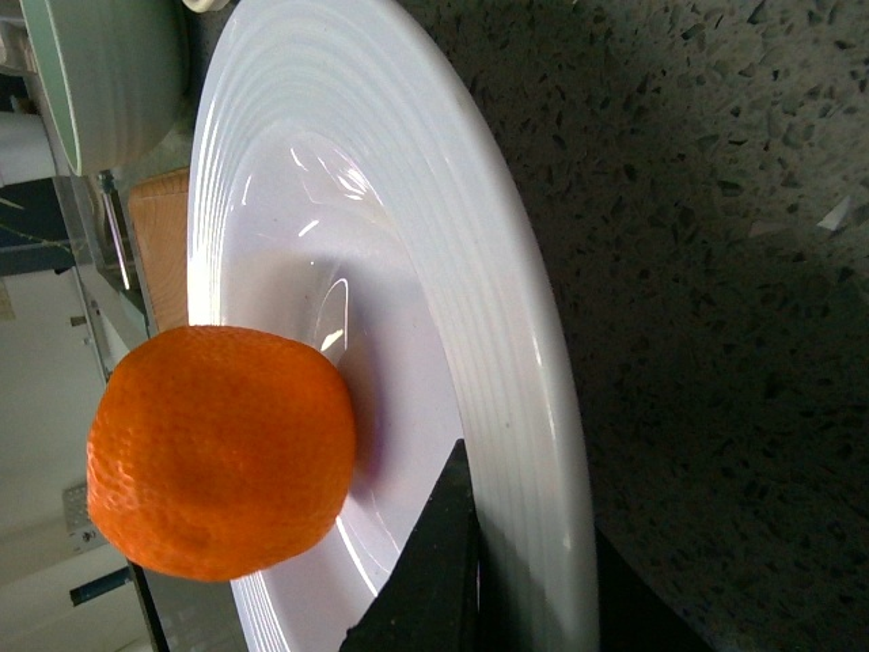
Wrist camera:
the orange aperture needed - 6.5cm
